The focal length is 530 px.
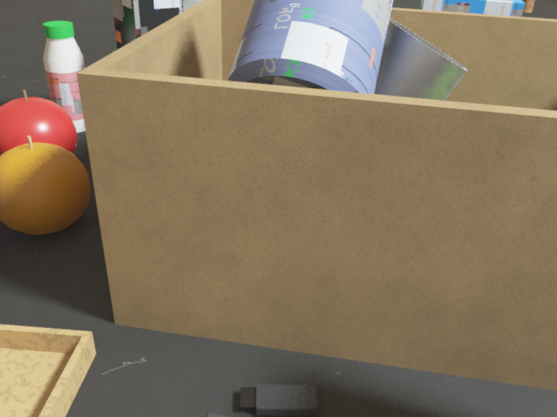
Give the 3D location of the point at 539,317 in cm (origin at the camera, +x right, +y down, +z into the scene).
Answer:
(14.6, 6.1, 29.7)

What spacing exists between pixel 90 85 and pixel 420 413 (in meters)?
0.26

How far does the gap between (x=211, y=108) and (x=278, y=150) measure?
0.04 m

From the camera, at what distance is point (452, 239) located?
0.924ft

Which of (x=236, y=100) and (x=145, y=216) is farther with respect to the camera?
(x=145, y=216)

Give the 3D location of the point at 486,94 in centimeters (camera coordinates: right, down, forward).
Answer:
(19.0, -10.5, 48.6)

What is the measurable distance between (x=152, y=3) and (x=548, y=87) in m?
0.38

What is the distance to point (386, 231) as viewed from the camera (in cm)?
28.6

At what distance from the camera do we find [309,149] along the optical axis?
26.9 centimetres

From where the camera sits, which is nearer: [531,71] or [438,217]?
[438,217]

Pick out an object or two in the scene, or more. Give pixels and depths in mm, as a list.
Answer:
- bottle (64, 69): 588 mm

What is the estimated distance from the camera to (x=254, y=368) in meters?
0.33

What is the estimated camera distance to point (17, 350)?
0.33m

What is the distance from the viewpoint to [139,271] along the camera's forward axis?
0.33m

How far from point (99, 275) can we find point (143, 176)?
0.14 metres

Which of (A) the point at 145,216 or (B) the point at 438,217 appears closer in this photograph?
(B) the point at 438,217

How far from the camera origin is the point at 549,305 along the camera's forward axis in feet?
0.96

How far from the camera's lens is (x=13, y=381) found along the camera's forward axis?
1.008 ft
